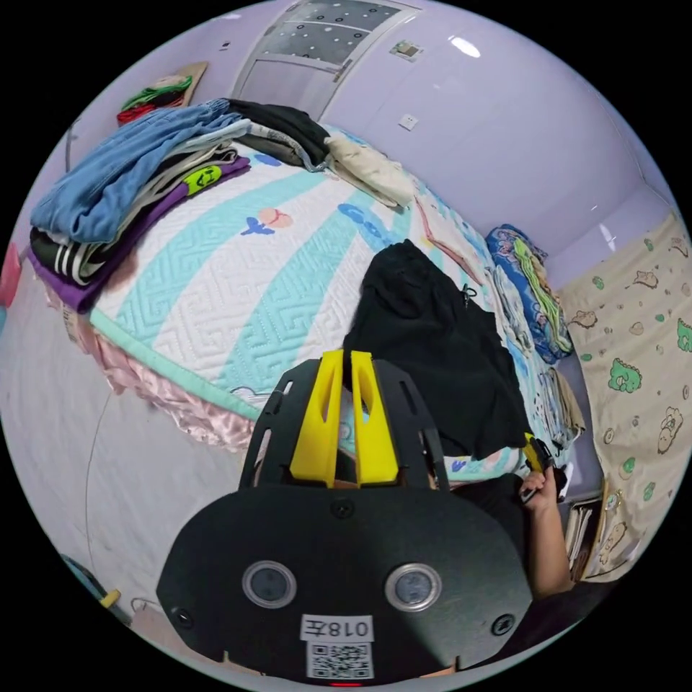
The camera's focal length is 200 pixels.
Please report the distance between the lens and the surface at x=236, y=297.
Roughly 28 centimeters from the viewpoint.
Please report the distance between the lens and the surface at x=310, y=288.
Roughly 36 centimeters from the viewpoint.
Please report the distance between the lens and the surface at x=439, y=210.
Roughly 126 centimeters from the viewpoint.
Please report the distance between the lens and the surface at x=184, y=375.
Roughly 22 centimeters from the viewpoint.
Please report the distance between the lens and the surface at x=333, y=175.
Roughly 62 centimeters from the viewpoint.
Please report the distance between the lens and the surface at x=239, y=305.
Roughly 28 centimeters from the viewpoint.
